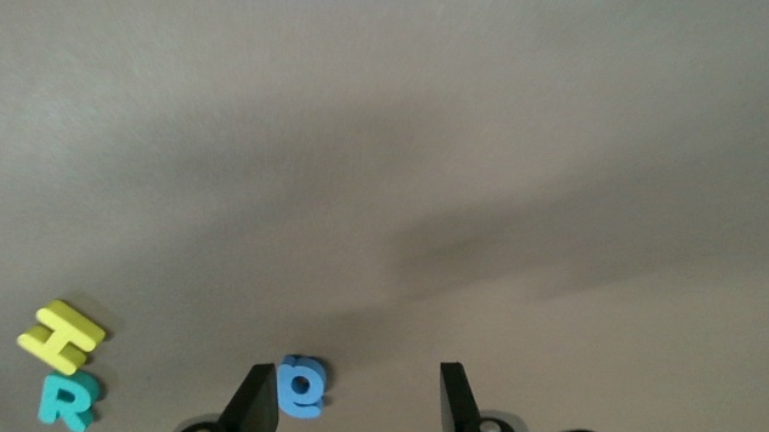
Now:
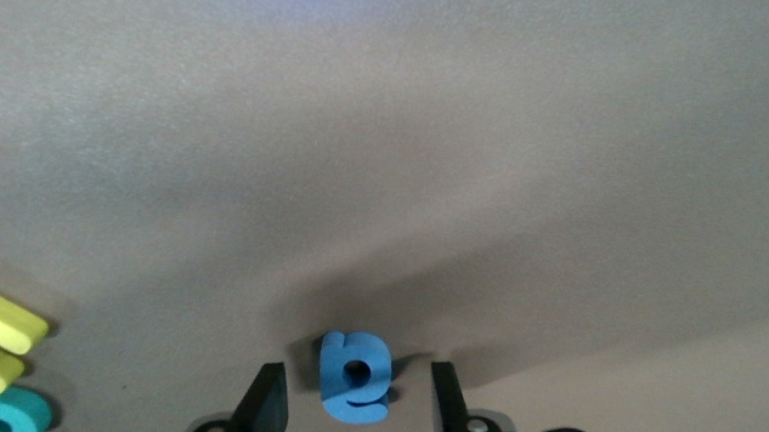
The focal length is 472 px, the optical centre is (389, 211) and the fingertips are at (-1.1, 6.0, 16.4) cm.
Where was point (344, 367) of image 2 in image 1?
[292, 380]
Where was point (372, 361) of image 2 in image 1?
[312, 377]
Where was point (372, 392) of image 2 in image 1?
[310, 397]
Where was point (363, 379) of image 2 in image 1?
[306, 389]
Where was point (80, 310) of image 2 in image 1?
[127, 325]
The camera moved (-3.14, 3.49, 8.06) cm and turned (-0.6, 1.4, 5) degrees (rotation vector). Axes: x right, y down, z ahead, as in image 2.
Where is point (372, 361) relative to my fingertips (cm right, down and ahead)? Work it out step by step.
Same point in image 1: (312, 377)
Lens distortion: small
With the camera's turn undone = (312, 377) rotated by (0.6, -1.4, -5) degrees = (315, 379)
Disparity in x = 315 - 372 = -57 px
Pixels from centre = 315 - 389 = -74 px
Depth = (focal length * move right - pixels from centre * move ahead) / disparity = (472 * (-3.14) - (-74) * 8.06) / (-57) = (-1482.08 - (-596.44)) / (-57) = -885.64 / (-57) = 15.5 cm
Right of the camera = (x - centre x) * depth / focal length = (372 - 389) * 15.5 / 472 = -0.6 cm
Down from the camera = (y - centre y) * depth / focal length = (361 - 211) * 15.5 / 472 = 4.9 cm
Offset = (right, down, depth) - fingertips = (-0.6, 4.9, 15.5) - (-1.1, 6.0, 16.4) = (0.5, -1.1, -0.9) cm
Between the fingers? maybe
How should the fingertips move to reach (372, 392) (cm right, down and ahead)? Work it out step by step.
Same point in image 1: (310, 397)
Lens distortion: small
With the camera's turn undone = (310, 397) rotated by (0.6, -1.4, -5) degrees = (315, 399)
Disparity in x = 315 - 372 = -57 px
Pixels from centre = 315 - 389 = -74 px
Depth = (focal length * move right - pixels from centre * move ahead) / disparity = (472 * (-3.14) - (-74) * 8.06) / (-57) = (-1482.08 - (-596.44)) / (-57) = -885.64 / (-57) = 15.5 cm
Right of the camera = (x - centre x) * depth / focal length = (372 - 389) * 15.5 / 472 = -0.6 cm
Down from the camera = (y - centre y) * depth / focal length = (392 - 211) * 15.5 / 472 = 5.9 cm
Offset = (right, down, depth) - fingertips = (-0.6, 5.9, 15.5) - (-1.1, 6.0, 16.4) = (0.5, -0.1, -0.9) cm
Between the fingers? yes
